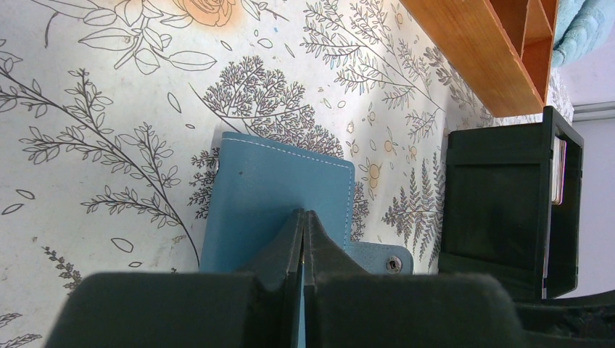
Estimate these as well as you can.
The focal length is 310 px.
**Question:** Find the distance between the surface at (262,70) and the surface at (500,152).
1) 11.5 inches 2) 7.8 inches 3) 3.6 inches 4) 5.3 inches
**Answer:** 2)

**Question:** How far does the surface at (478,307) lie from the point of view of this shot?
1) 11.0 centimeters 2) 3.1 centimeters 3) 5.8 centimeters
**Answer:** 2)

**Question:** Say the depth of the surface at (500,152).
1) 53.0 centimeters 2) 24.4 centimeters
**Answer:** 2)

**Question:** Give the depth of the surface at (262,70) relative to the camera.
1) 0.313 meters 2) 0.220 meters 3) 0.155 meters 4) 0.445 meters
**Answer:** 3)

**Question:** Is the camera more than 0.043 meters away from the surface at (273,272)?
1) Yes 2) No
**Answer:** 1)

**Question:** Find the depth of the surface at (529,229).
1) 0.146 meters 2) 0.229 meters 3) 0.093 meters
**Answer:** 2)

